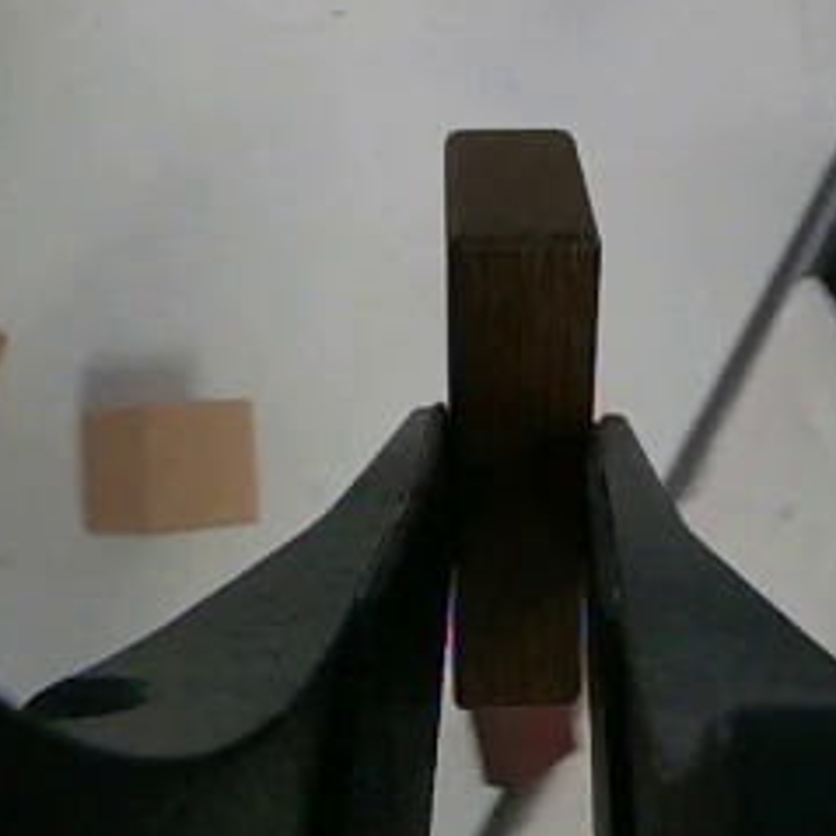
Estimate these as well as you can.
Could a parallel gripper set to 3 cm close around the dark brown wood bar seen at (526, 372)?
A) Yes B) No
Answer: A) Yes
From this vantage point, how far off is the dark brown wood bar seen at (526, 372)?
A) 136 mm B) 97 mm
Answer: A) 136 mm
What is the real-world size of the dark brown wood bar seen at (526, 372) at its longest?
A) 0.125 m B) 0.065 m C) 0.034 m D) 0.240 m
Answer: B) 0.065 m
